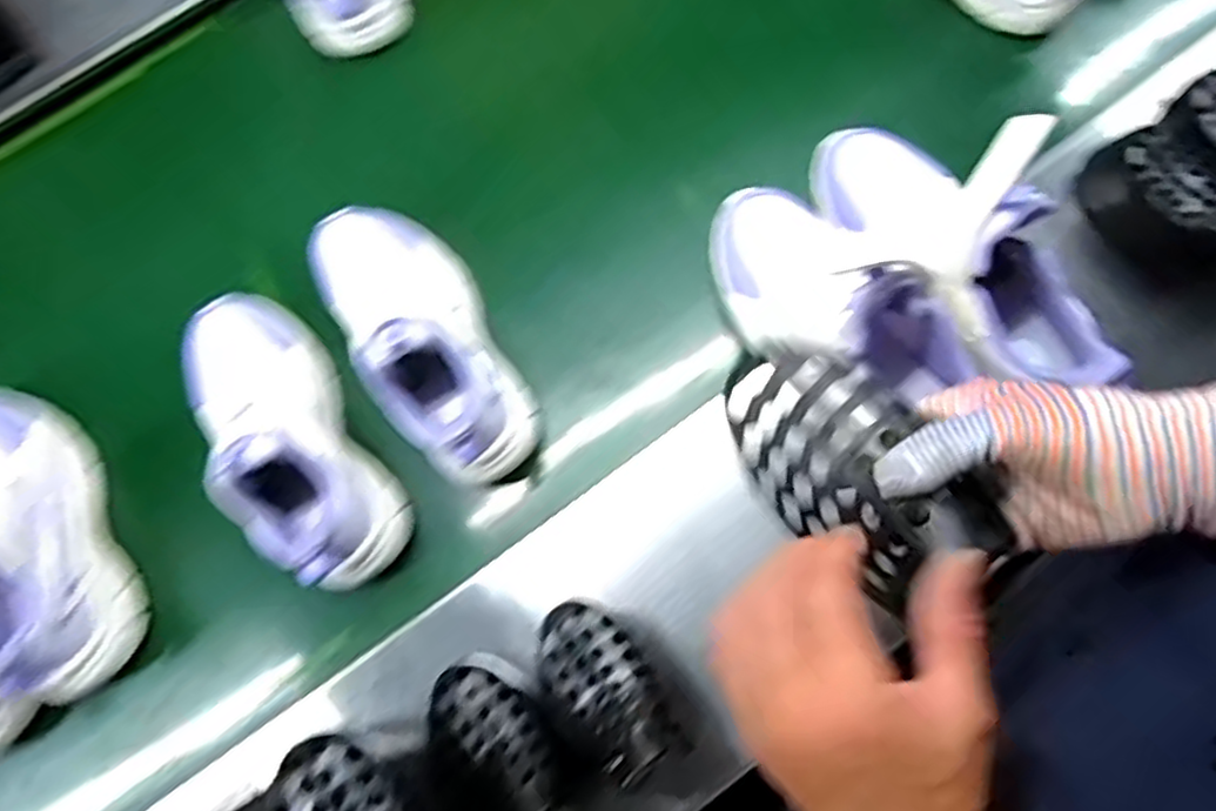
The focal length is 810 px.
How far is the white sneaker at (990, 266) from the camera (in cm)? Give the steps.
Opposite edges: (820, 145), (1130, 370)
Actual span across the view ≈ 27.7 cm
Apparent span = √((1130 − 820)² + (370 − 145)²) = 383 px
Distance = focal length × actual span ÷ apparent span = 810 × 27.7 ÷ 383 = 58.6 cm
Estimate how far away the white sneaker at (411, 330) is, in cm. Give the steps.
Opposite edges: (351, 206), (494, 486)
Actual span across the view ≈ 24.7 cm
Apparent span = √((494 − 351)² + (486 − 206)²) = 314 px
Distance = focal length × actual span ÷ apparent span = 810 × 24.7 ÷ 314 = 63.7 cm
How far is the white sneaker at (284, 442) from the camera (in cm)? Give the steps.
Opposite edges: (205, 305), (359, 587)
Actual span across the view ≈ 24.2 cm
Apparent span = √((359 − 205)² + (587 − 305)²) = 321 px
Distance = focal length × actual span ÷ apparent span = 810 × 24.2 ÷ 321 = 61.1 cm
